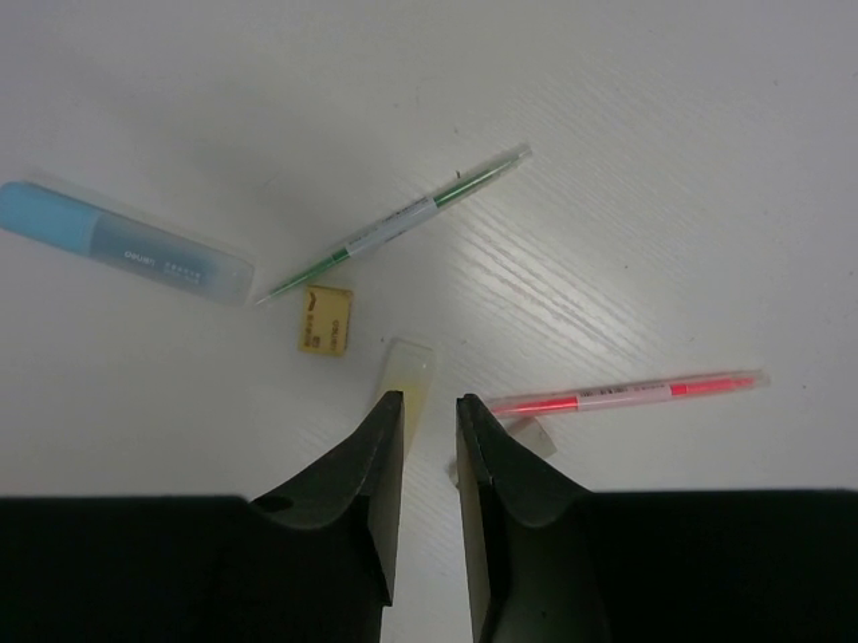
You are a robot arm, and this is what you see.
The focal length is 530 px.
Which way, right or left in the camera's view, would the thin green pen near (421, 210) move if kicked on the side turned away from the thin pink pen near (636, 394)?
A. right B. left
A
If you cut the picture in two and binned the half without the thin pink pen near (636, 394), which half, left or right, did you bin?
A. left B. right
A
